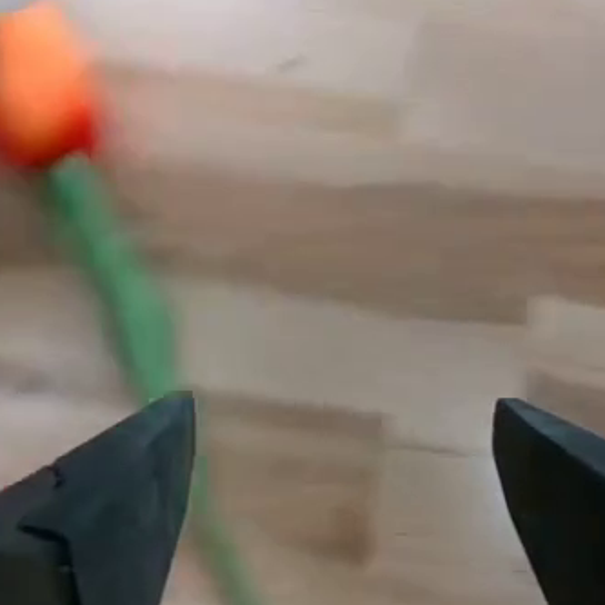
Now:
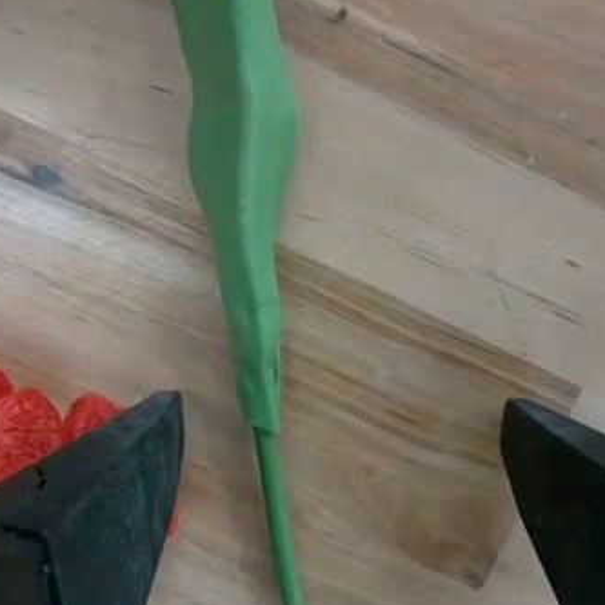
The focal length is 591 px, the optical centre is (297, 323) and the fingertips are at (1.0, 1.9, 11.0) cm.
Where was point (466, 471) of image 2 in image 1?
[331, 491]
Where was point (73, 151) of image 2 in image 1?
[43, 366]
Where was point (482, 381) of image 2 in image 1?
[322, 432]
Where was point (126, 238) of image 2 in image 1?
[81, 409]
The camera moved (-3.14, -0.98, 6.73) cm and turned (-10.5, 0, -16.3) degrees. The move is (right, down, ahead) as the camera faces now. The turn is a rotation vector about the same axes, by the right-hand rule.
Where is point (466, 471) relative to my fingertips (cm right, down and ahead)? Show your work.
In image 1: (331, 491)
Lens distortion: small
Without the rotation = (331, 491) rotated by (10.5, 0, 16.3) degrees = (298, 383)
Shift in x = 298 - 466 = -168 px
Pixels from centre = 298 - 297 = 1 px
Depth = (focal length · move right - pixels from centre · move ahead) / shift = (591 · (-3.14) - 1 · 6.73) / (-168) = (-1855.74 - 6.73) / (-168) = -1862.47 / (-168) = 11.1 cm
Right of the camera = (x - centre x) · depth / focal length = (466 - 297) · 11.1 / 591 = 3.2 cm
Down from the camera = (y - centre y) · depth / focal length = (471 - 323) · 11.1 / 591 = 2.8 cm
From the fingertips = (right, down, depth) - fingertips = (3.2, 2.8, 11.1) - (1.0, 1.9, 11.0) = (2.2, 0.9, 0.1) cm
If I closed now, would that point be between the fingertips? maybe
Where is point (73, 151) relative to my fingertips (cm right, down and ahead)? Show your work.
In image 1: (43, 366)
Lens distortion: small
Without the rotation = (43, 366) rotated by (10.5, 0, 16.3) degrees = (53, 184)
Shift in y = 184 - 151 = 33 px
Pixels from centre = 184 - 323 = -139 px
Depth = (focal length · move down - pixels from centre · move ahead) / shift = (591 · (-0.98) - (-139) · 6.73) / 33 = (-579.18 - (-935.47)) / 33 = 356.29 / 33 = 10.8 cm
Right of the camera = (x - centre x) · depth / focal length = (73 - 297) · 10.8 / 591 = -4.1 cm
Down from the camera = (y - centre y) · depth / focal length = (151 - 323) · 10.8 / 591 = -3.1 cm
From the fingertips = (right, down, depth) - fingertips = (-4.1, -3.1, 10.8) - (1.0, 1.9, 11.0) = (-5.1, -5.0, -0.2) cm
If I closed now, would that point be between the fingertips? no
